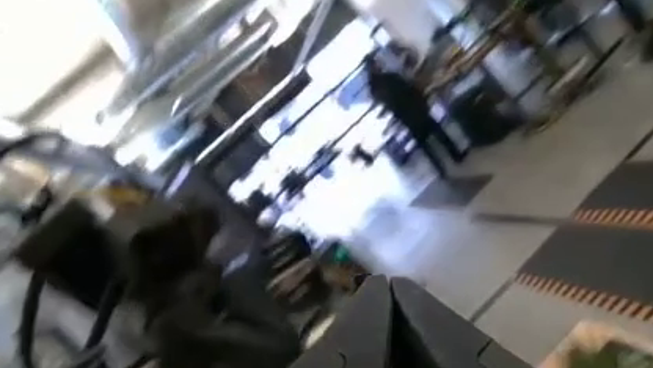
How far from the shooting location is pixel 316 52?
5.409 meters

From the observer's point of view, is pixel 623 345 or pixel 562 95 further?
pixel 562 95

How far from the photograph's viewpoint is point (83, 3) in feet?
10.788

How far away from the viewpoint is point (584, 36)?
4808 mm

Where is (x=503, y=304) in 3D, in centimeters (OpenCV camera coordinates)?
(101.6, 69.1, 285.3)

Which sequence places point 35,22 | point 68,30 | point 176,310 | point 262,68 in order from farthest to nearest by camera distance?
point 262,68 > point 68,30 > point 35,22 > point 176,310

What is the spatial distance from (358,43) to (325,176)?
1432 mm

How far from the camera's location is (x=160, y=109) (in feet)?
16.606

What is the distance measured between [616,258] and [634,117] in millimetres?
1456

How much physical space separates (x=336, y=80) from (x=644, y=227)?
11.504 feet

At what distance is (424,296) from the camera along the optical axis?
0.092 m

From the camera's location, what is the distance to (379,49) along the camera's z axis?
5.350 metres

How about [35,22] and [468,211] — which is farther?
[468,211]

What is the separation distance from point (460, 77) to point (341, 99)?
1.252 meters

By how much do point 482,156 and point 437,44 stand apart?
1233 millimetres

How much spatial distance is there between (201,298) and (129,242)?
0.179 feet

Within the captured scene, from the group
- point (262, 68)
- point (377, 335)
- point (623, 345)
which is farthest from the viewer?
point (262, 68)

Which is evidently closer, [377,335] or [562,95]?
[377,335]

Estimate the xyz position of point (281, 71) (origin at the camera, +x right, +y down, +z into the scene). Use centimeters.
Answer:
(-46.2, -117.1, 542.0)

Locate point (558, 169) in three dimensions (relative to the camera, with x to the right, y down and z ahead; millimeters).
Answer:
(1708, -108, 3688)

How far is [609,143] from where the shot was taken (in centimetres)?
340.9

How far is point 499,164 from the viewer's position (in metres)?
4.713

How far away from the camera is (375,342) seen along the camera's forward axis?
73 mm
